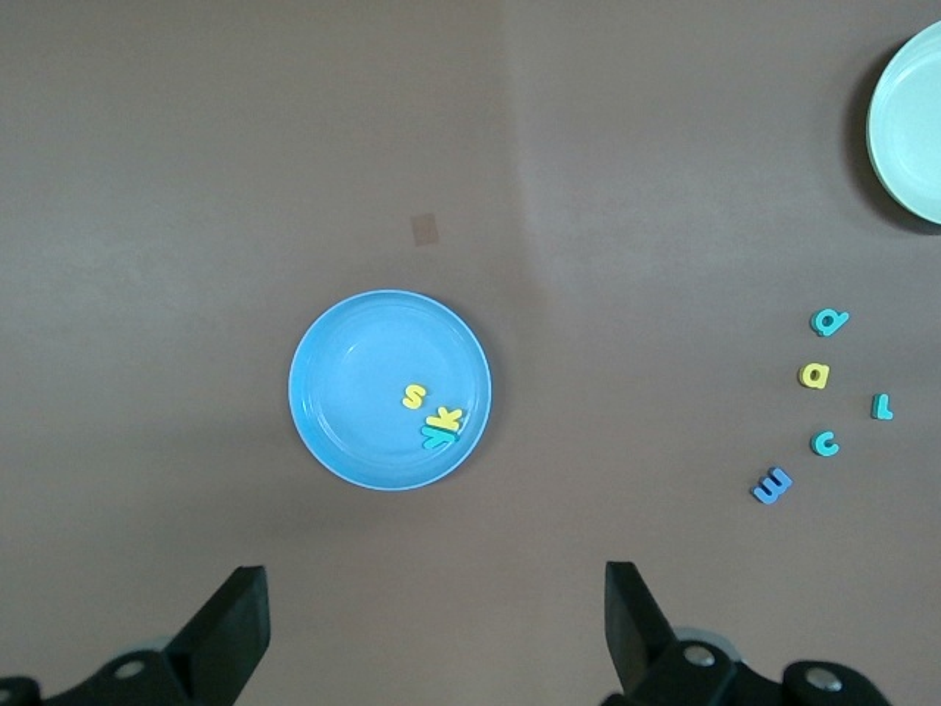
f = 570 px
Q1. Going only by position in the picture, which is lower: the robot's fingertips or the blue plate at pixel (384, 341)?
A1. the robot's fingertips

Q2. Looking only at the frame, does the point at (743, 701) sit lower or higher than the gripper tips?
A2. lower

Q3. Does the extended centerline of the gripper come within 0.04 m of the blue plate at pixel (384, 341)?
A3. no

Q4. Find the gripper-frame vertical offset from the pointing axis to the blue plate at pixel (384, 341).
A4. up: 0.044 m

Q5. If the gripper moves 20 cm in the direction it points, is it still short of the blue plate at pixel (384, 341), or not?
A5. yes

